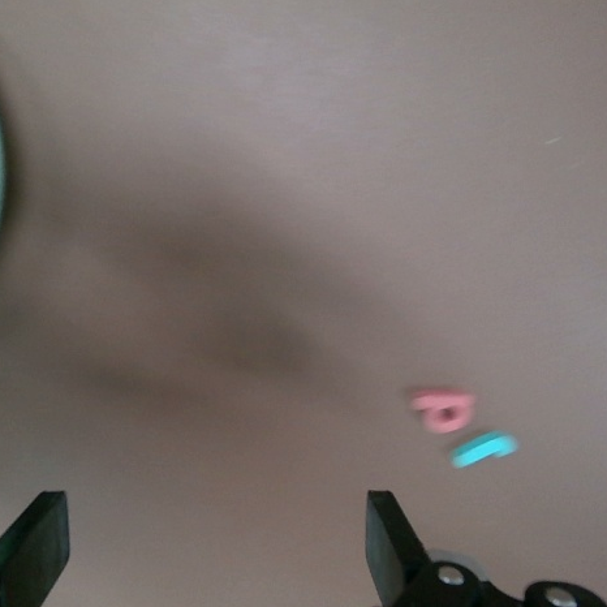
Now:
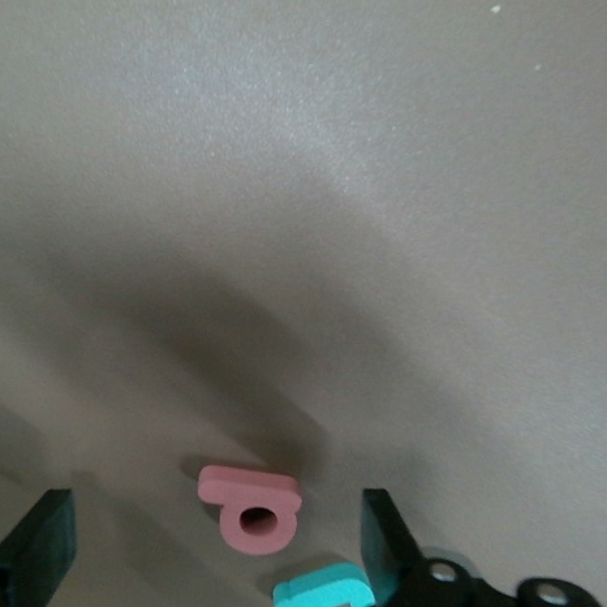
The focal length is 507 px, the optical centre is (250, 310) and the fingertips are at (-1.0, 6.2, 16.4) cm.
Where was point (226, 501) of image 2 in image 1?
[431, 406]
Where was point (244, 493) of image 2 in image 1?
[440, 400]
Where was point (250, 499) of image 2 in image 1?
[444, 403]
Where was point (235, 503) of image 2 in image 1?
[436, 406]
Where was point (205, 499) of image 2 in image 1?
[415, 408]
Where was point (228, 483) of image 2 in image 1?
[431, 397]
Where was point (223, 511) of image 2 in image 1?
[427, 412]
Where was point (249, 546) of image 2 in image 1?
[444, 428]
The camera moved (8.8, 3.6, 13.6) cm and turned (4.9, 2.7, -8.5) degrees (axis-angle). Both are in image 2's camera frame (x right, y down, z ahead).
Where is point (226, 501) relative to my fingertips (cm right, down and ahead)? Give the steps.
In image 1: (431, 406)
Lens distortion: small
Corrected for the turn = (431, 406) rotated by (-4.9, -2.7, 8.5) degrees = (389, 474)
Shift in x = 389 - 226 = 163 px
Pixels from centre = 389 - 250 = 139 px
Depth = (focal length * move right - pixels from centre * move ahead) / shift = (507 * 8.8 - 139 * 13.6) / 163 = (4461.6 - 1890.4) / 163 = 2571.2 / 163 = 15.8 cm
Right of the camera = (x - centre x) * depth / focal length = (226 - 250) * 15.8 / 507 = -0.7 cm
Down from the camera = (y - centre y) * depth / focal length = (501 - 310) * 15.8 / 507 = 6.0 cm
Offset = (right, down, depth) - fingertips = (-0.7, 6.0, 15.8) - (-1.0, 6.2, 16.4) = (0.3, -0.2, -0.6) cm
Would closing now pinch that exact spot? yes
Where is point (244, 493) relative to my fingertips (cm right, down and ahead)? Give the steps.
In image 1: (440, 400)
Lens distortion: small
Corrected for the turn = (440, 400) rotated by (-4.9, -2.7, 8.5) degrees = (398, 469)
Shift in x = 398 - 244 = 154 px
Pixels from centre = 398 - 250 = 148 px
Depth = (focal length * move right - pixels from centre * move ahead) / shift = (507 * 8.8 - 148 * 13.6) / 154 = (4461.6 - 2012.8) / 154 = 2448.8 / 154 = 15.9 cm
Right of the camera = (x - centre x) * depth / focal length = (244 - 250) * 15.9 / 507 = -0.2 cm
Down from the camera = (y - centre y) * depth / focal length = (493 - 310) * 15.9 / 507 = 5.7 cm
Offset = (right, down, depth) - fingertips = (-0.2, 5.7, 15.9) - (-1.0, 6.2, 16.4) = (0.8, -0.5, -0.5) cm
Would closing now pinch that exact spot? yes
